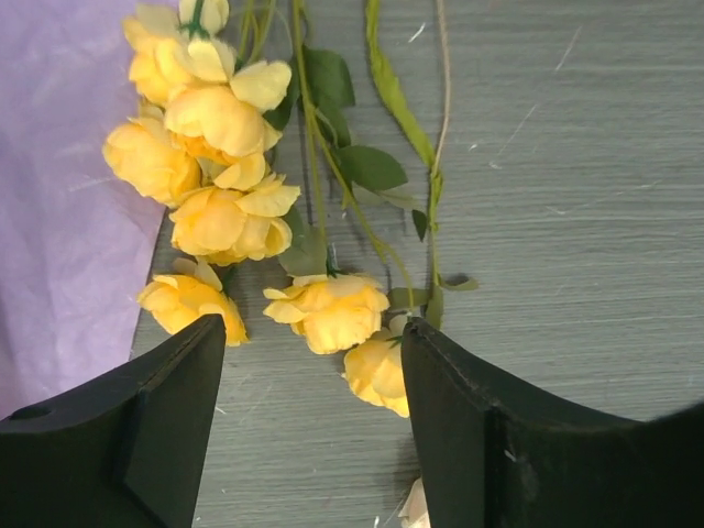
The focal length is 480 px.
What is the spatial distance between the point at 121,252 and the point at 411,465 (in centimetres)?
21.6

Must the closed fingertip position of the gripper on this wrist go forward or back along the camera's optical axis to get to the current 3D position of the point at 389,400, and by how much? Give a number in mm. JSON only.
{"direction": "forward", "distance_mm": 109}

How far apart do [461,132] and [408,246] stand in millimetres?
74

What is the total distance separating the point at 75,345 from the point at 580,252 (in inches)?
12.01

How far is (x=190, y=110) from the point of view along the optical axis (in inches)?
7.92

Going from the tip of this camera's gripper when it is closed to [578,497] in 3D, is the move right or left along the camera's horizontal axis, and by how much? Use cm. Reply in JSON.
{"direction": "right", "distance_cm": 4.0}

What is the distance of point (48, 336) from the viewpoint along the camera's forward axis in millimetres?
254

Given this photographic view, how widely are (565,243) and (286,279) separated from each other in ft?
0.569

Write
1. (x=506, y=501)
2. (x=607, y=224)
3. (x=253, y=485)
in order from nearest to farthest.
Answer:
(x=506, y=501)
(x=253, y=485)
(x=607, y=224)

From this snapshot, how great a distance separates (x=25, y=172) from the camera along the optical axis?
0.244 meters

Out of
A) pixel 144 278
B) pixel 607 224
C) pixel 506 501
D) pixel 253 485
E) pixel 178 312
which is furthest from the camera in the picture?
pixel 607 224

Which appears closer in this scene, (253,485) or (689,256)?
(253,485)

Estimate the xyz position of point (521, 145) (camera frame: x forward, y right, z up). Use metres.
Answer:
(0.292, 0.101, 0.071)

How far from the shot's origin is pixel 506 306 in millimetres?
300

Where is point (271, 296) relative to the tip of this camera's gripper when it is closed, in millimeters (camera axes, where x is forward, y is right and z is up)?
(98, -29, 3)

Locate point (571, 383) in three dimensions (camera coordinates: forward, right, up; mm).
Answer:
(312, 140, -76)

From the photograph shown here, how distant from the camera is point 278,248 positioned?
0.818 ft

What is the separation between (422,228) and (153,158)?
0.154m

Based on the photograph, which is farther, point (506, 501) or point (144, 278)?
point (144, 278)

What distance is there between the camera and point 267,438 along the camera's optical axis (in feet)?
0.925

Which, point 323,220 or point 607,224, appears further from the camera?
point 607,224

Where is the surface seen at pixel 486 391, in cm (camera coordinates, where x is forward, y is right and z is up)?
(8.8, 2.4, -2.3)

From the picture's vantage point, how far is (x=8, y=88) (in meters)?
0.239

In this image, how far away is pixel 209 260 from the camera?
240 millimetres

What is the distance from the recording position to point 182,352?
10.7 centimetres

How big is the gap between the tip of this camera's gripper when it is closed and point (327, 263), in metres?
0.128

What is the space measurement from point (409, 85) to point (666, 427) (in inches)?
10.34
